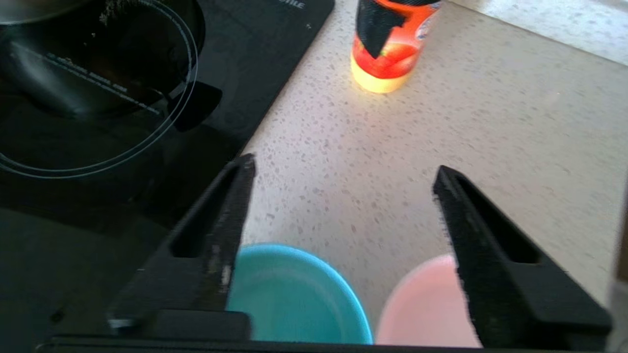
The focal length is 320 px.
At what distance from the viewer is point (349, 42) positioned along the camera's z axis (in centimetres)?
28.6

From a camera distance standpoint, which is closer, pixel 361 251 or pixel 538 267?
pixel 538 267

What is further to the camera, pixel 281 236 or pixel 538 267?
pixel 281 236

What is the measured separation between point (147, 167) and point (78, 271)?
0.08 meters

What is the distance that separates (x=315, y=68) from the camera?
27.6 centimetres

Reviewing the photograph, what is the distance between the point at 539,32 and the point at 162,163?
1.161 ft

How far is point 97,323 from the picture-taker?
204mm

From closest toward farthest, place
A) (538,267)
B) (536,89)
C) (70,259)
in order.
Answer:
(538,267)
(70,259)
(536,89)

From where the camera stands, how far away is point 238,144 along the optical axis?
0.25 metres

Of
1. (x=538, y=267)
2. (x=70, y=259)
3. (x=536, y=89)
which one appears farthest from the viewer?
(x=536, y=89)

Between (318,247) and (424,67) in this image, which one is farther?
(424,67)

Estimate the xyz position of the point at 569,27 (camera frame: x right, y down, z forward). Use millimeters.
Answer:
(235, -141, 292)

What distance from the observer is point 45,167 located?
0.24m

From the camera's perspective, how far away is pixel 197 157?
0.24 meters

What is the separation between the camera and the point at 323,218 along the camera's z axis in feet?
0.75

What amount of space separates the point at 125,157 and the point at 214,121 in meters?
0.07

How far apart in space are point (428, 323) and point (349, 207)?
9.1 centimetres

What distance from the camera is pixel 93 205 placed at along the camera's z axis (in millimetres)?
230

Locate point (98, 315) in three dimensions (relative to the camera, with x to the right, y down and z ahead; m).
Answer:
(-0.140, 0.088, 0.205)

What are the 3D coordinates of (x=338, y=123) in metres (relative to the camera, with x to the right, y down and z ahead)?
(0.019, -0.046, 0.257)

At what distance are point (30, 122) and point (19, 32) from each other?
0.277 ft

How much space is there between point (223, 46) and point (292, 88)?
76mm

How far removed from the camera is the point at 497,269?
0.258 ft
